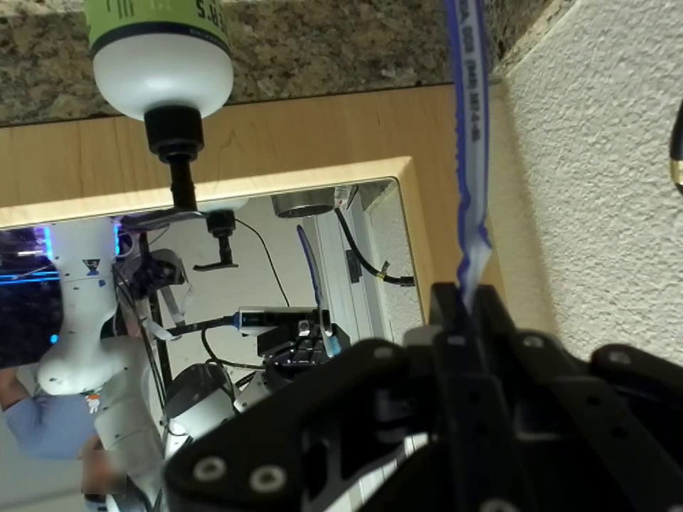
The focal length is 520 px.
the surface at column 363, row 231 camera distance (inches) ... 39.6
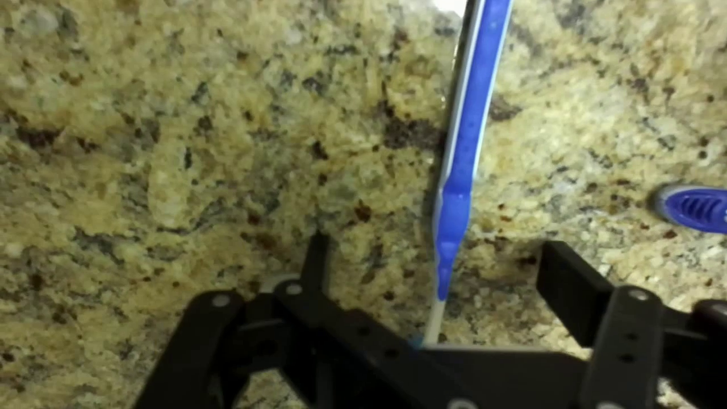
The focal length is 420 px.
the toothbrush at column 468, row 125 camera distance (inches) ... 5.3
